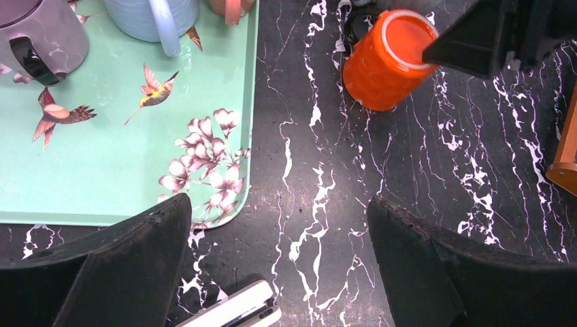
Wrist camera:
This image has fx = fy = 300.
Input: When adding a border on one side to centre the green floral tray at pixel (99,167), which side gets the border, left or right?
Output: left
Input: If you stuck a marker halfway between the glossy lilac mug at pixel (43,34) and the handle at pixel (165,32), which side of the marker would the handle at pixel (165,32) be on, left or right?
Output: right
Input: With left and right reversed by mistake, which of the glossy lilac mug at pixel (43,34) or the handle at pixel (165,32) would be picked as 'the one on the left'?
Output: the handle
